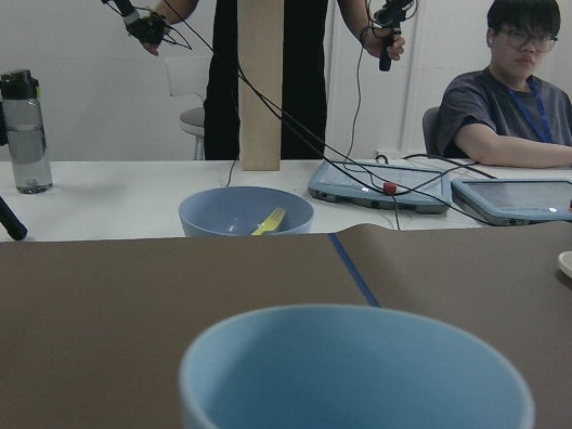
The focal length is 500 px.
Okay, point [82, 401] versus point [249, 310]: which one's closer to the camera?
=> point [82, 401]
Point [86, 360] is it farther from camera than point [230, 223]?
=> no
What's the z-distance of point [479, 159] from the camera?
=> 1.354 m
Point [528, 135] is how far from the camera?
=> 1.445 m
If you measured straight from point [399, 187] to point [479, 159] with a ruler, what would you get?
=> 0.437 m
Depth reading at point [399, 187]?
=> 1.038 m
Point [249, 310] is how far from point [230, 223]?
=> 0.322 m
